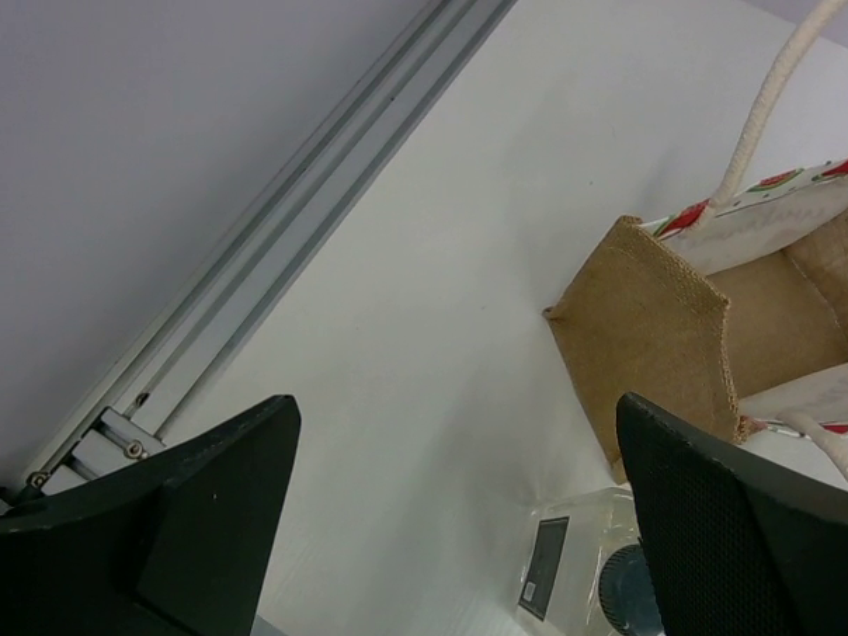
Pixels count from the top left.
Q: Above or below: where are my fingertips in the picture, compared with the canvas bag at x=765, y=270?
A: Below
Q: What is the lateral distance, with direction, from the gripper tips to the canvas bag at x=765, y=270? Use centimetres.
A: Right: 25.4 cm
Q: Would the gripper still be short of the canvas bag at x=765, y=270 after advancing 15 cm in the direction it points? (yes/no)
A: Yes
